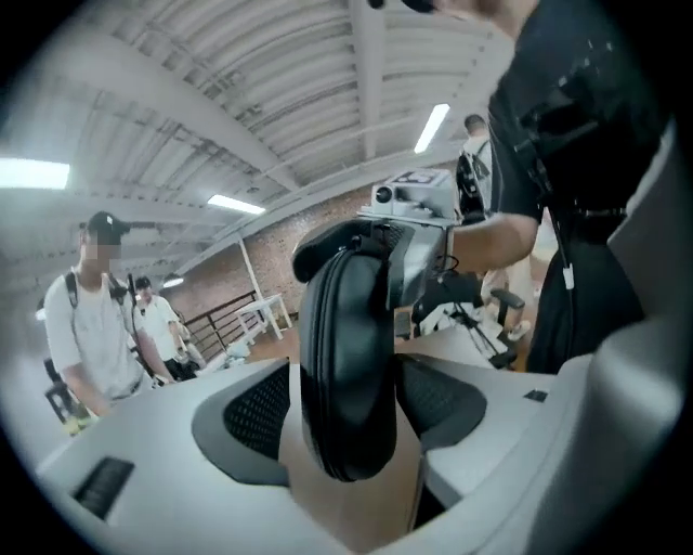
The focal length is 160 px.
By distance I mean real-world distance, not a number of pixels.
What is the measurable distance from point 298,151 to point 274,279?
2.93 metres

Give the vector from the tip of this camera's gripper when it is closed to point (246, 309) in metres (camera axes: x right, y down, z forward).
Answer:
(-1.822, 0.689, 2.695)

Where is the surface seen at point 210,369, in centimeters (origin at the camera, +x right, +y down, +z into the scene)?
(-221.8, 167.2, 206.4)

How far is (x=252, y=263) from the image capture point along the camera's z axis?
3.97 meters

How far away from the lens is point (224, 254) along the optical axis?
13.137 ft

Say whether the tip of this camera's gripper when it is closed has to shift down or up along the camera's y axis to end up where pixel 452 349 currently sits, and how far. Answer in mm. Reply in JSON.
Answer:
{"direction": "down", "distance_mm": 216}

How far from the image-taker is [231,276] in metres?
4.08

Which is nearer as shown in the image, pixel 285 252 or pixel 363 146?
pixel 363 146

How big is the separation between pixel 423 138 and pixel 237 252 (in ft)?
15.81

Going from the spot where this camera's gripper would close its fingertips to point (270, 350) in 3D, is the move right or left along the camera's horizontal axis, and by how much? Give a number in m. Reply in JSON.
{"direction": "left", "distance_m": 1.242}

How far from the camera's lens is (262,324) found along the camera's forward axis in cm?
348.7

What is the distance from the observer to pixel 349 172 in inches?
123.58

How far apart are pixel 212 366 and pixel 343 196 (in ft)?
14.14

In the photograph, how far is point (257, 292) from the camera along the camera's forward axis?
13.008 ft

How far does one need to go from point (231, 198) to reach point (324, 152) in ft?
6.12

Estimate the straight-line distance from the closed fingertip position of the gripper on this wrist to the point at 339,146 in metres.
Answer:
3.43

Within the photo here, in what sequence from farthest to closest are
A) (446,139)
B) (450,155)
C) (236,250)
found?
(236,250) > (450,155) > (446,139)

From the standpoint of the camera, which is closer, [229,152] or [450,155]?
[229,152]

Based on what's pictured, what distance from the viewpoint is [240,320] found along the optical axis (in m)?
2.89

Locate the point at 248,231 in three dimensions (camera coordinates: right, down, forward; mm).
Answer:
(-2413, -1014, 3836)

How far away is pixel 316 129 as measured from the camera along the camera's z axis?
198.7 cm

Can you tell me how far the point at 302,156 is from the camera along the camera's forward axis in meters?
2.09

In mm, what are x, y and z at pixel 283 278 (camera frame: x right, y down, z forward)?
(-1470, 188, 3957)

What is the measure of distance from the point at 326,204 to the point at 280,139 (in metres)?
1.83

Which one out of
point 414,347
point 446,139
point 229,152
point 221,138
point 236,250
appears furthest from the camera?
point 236,250

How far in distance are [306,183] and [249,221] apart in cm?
172.3

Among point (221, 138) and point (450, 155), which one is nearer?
point (221, 138)
